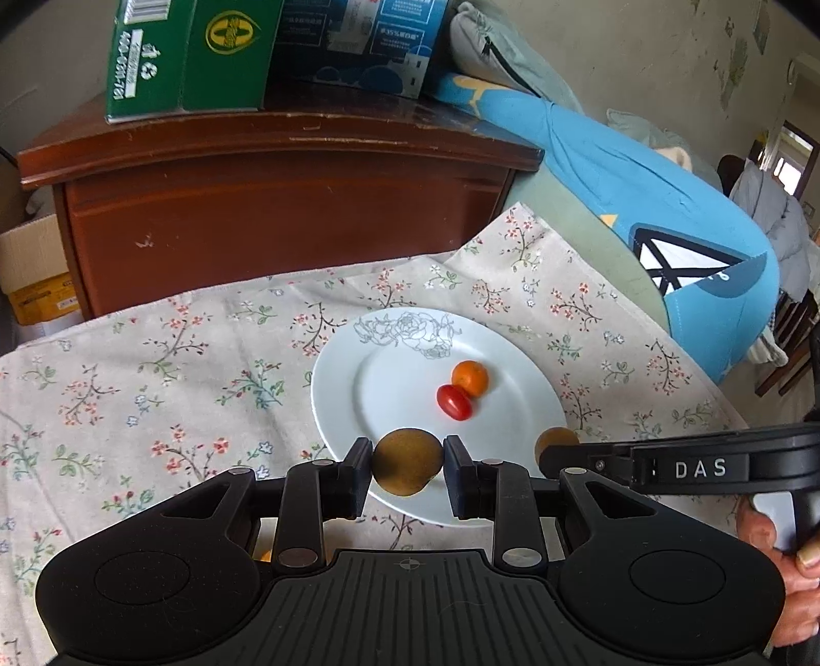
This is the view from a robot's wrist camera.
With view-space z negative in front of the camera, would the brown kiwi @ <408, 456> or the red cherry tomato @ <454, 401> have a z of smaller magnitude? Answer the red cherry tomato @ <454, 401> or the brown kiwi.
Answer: The brown kiwi.
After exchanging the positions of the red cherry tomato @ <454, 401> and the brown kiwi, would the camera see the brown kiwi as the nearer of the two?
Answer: No.
